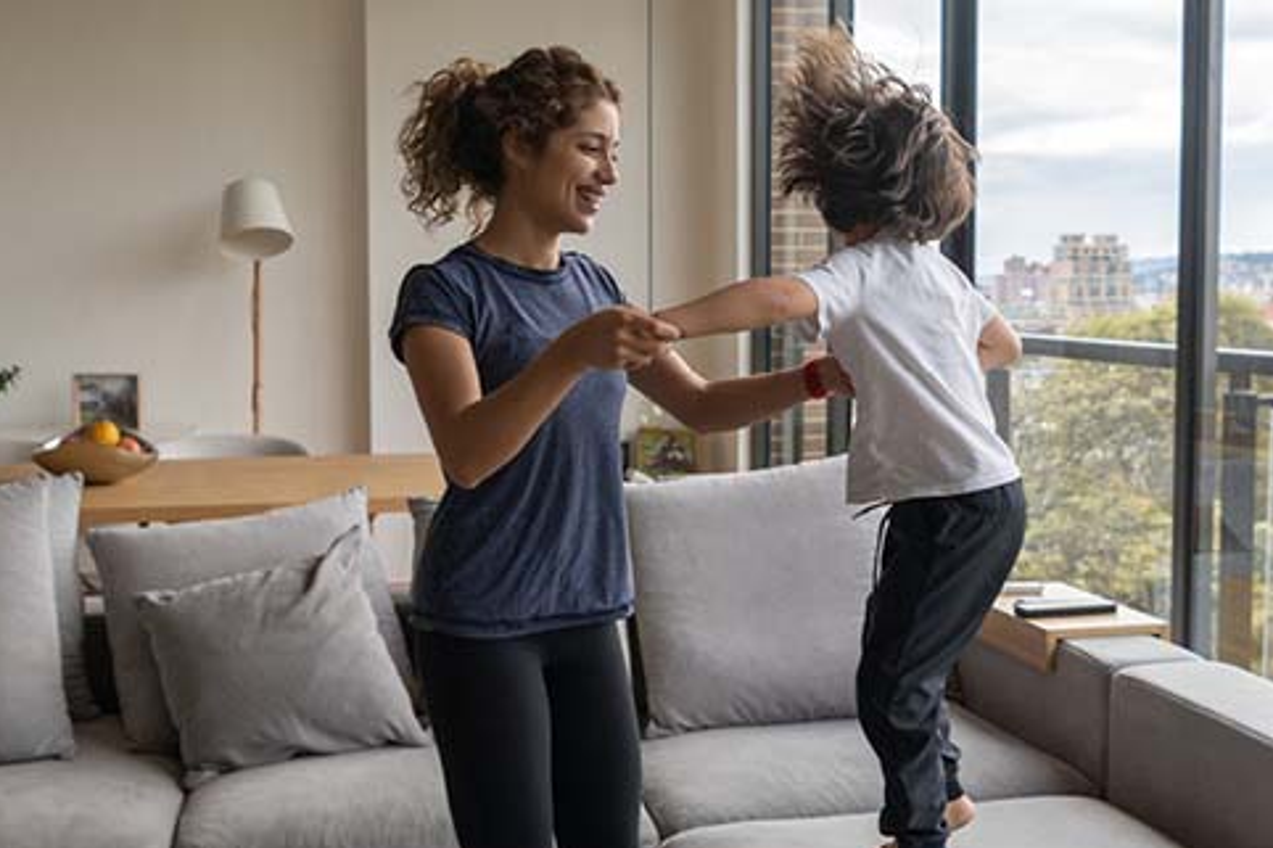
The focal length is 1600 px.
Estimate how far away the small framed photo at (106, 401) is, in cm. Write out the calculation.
Opposite edges: (72, 401), (140, 401)
Actual size ~ 26.9 cm
Apparent size = 140 - 72 = 68 px
Depth = focal length * actual size / apparent size = 1600 * 26.9 / 68 = 632.9 cm
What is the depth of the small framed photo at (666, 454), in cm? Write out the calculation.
Opposite edges: (629, 450), (695, 450)
Actual size ~ 24.3 cm
Apparent size = 695 - 629 = 66 px
Depth = focal length * actual size / apparent size = 1600 * 24.3 / 66 = 589.1 cm
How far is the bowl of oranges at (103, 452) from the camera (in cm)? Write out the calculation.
Opposite edges: (32, 457), (158, 453)
Actual size ~ 31.4 cm
Apparent size = sqrt((158 - 32)**2 + (457 - 453)**2) = 126 px
Depth = focal length * actual size / apparent size = 1600 * 31.4 / 126 = 398.7 cm
